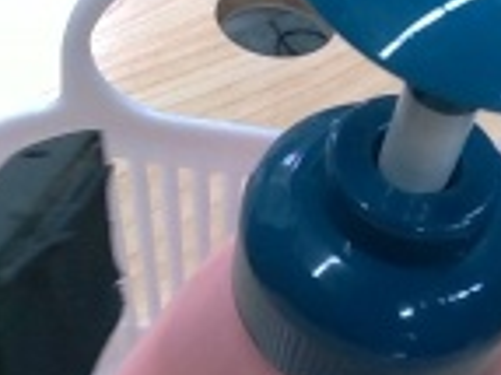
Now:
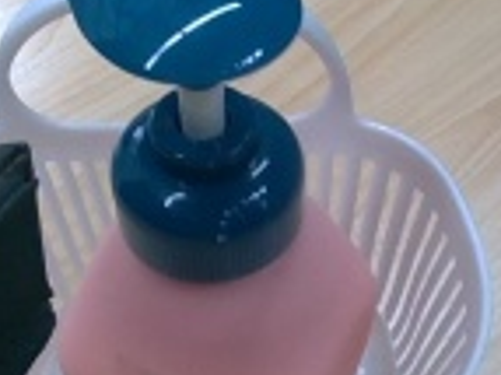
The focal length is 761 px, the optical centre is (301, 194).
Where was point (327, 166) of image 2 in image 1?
hidden
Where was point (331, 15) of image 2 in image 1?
hidden
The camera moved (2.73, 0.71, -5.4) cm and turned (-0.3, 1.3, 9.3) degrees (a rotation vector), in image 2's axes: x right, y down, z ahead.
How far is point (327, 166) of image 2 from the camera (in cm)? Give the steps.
Match in image 1: hidden, so can't triangulate
Depth by eye ≈ 21.5 cm
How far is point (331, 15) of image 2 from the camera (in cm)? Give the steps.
Match in image 1: hidden, so can't triangulate
Depth by eye ≈ 37.4 cm
